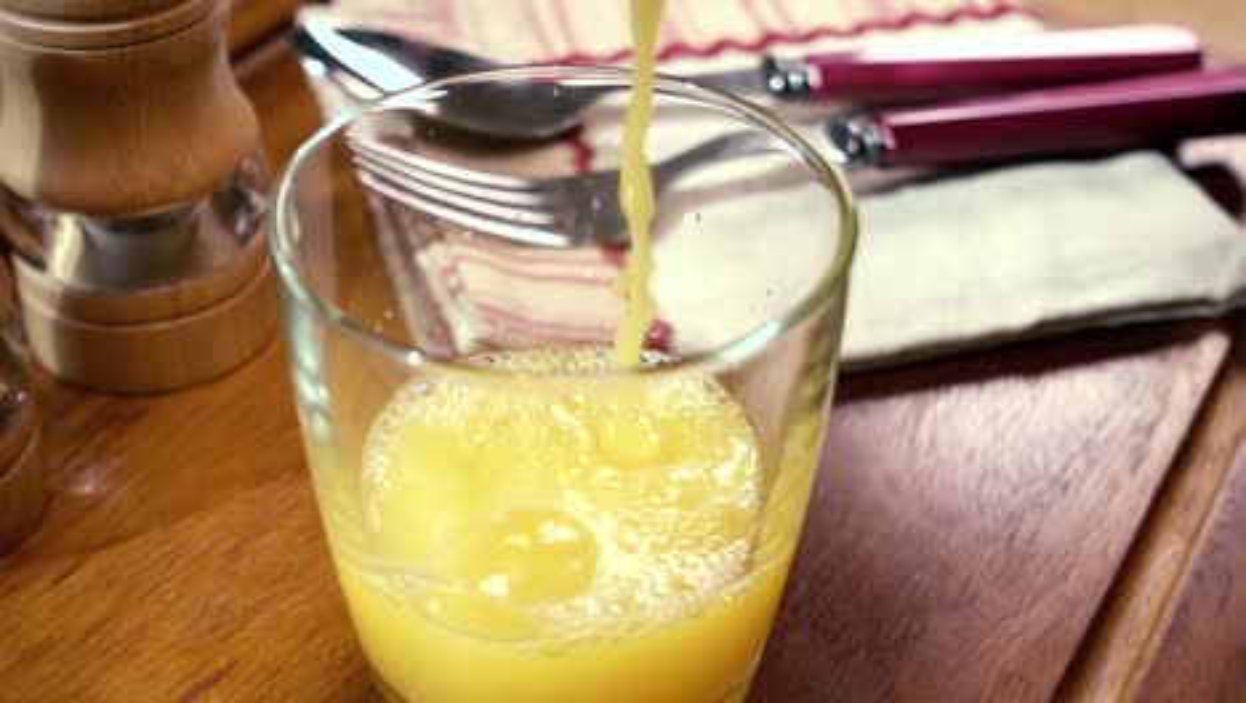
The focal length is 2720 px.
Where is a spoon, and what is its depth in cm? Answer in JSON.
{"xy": [773, 75], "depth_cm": 59.1}
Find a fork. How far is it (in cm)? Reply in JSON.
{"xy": [528, 195], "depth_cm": 53.9}
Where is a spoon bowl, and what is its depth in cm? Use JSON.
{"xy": [435, 62], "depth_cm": 57.8}
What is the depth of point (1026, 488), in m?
0.519
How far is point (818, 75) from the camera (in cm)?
58.8
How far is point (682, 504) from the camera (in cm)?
46.2
